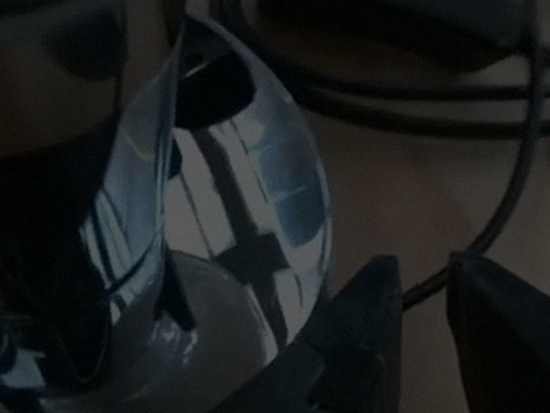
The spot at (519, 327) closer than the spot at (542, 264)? yes
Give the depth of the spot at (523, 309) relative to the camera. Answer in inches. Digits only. 3.1
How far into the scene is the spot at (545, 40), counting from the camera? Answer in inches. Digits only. 7.0
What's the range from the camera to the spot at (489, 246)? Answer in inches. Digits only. 5.5
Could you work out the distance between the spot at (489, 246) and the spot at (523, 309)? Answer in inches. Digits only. 2.6
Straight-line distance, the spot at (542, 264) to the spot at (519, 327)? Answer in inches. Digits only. 3.0
